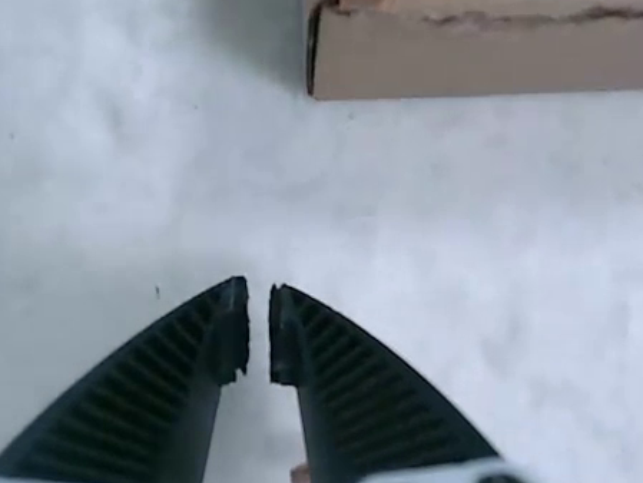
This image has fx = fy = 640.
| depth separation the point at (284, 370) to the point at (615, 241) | 1.4 inches |
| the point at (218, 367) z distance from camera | 4.7 inches |
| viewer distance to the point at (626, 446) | 6.0 inches |
